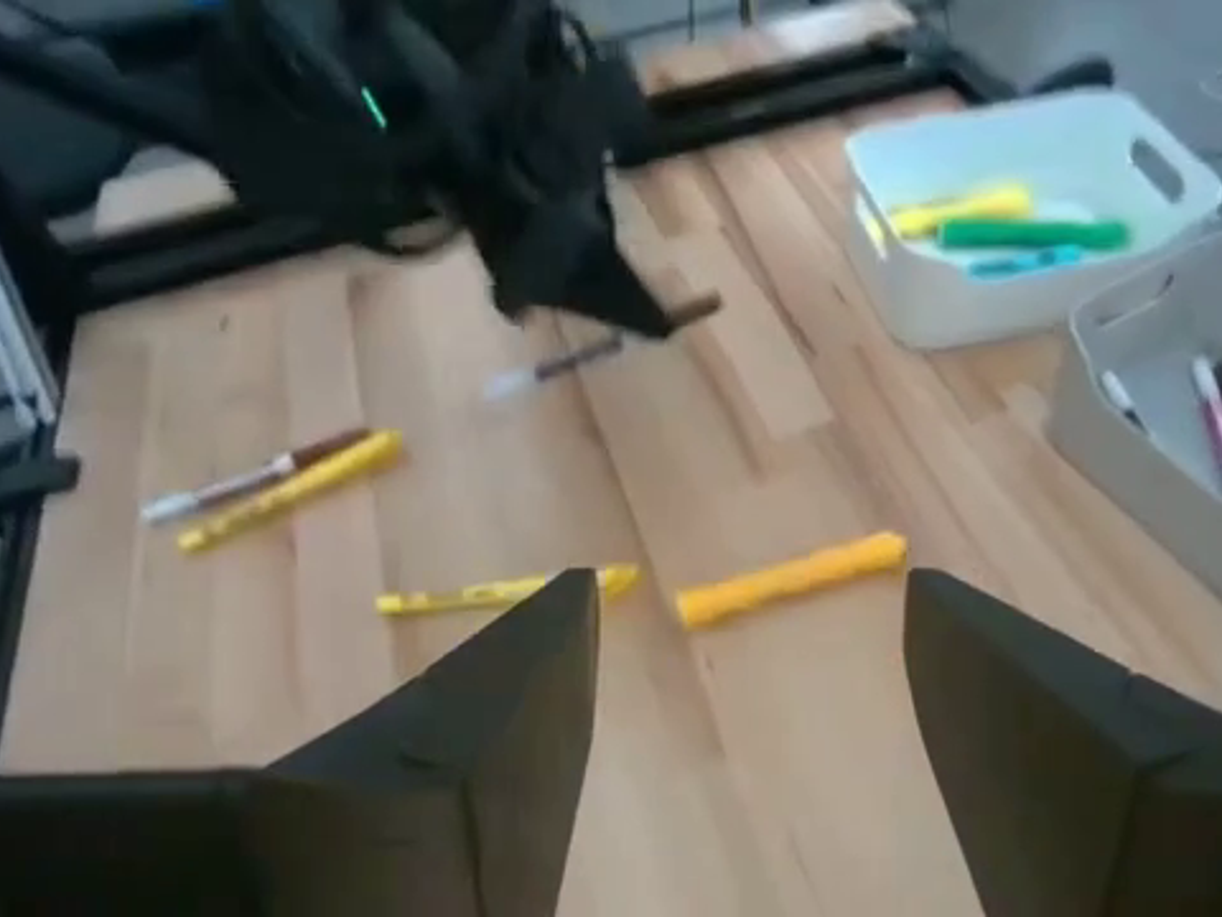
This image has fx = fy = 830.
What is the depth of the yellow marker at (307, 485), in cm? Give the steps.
Real size ≈ 13.5 cm
Edge pixels: (181, 549), (401, 438)
Size in pixels = √((401 − 181)² + (549 − 438)²) = 246 px
Depth = focal length × real size ÷ size in pixels = 830 × 13.5 ÷ 246 = 45.5 cm
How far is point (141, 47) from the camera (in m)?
0.799
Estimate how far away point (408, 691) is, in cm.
6.9
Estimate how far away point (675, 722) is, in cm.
38.3
